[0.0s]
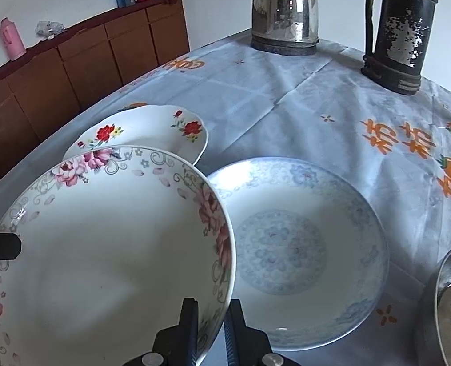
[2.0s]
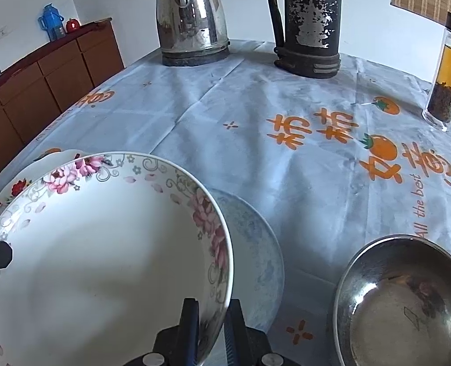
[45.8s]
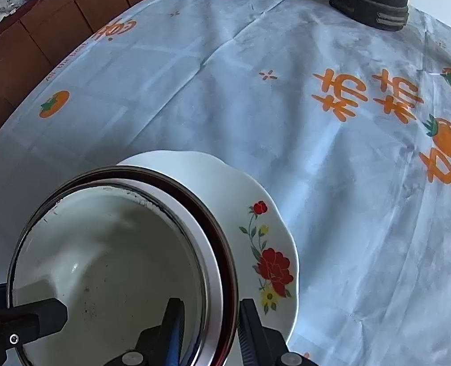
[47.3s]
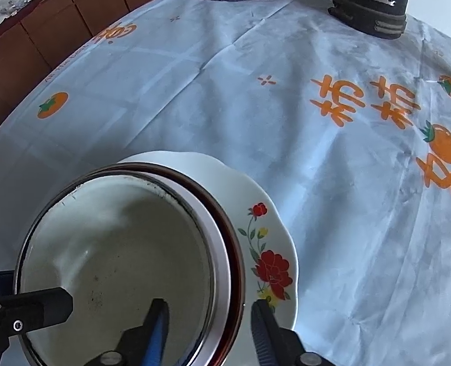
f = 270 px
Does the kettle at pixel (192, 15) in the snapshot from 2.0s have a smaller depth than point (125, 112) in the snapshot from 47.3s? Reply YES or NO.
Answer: NO
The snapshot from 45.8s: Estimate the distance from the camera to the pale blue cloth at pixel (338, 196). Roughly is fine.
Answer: 21 cm
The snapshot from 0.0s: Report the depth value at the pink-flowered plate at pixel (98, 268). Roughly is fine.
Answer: 15 cm
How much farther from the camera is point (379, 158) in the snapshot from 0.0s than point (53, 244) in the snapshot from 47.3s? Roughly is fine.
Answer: 18 cm
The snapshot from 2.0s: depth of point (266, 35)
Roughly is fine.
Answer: 168 cm
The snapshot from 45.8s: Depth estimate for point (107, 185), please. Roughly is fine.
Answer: 12 cm
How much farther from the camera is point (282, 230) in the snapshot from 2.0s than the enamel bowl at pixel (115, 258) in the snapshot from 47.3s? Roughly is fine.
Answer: 10 cm
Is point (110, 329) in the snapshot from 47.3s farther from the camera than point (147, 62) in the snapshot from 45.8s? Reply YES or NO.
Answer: NO
